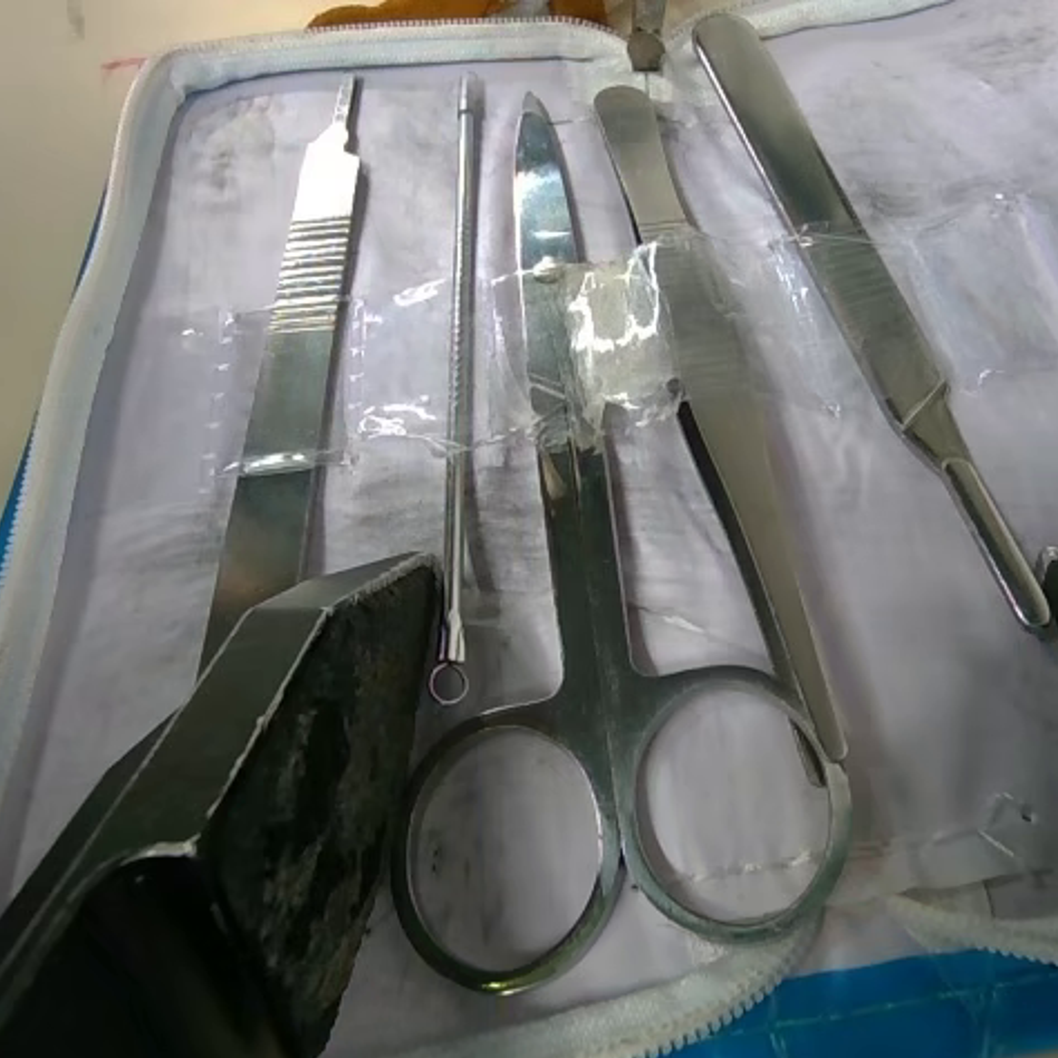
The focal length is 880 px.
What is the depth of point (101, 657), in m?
0.098
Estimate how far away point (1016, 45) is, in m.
0.153
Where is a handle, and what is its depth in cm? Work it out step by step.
Location: (1001, 547)
Edges: (953, 460), (1042, 627)
Size in the image = sqrt((1042 - 953)**2 + (627 - 460)**2) = 189 px
Real size ~ 2.4 cm
Distance from the camera = focal length * real size / size in the image = 880 * 2.4 / 189 = 11.2 cm
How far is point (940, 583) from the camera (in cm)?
10.3
